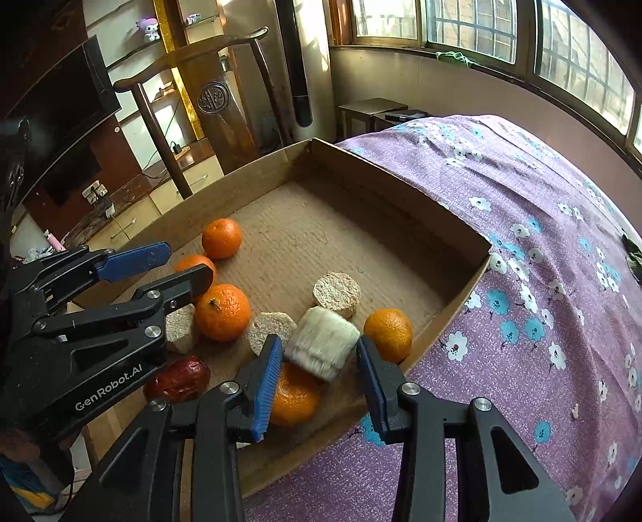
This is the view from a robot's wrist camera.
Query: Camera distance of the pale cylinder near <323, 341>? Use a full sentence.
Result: From the lens, the pale cylinder near <323, 341> is about 4.6 in away.
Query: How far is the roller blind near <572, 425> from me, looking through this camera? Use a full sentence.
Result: I can't find the roller blind in this picture.
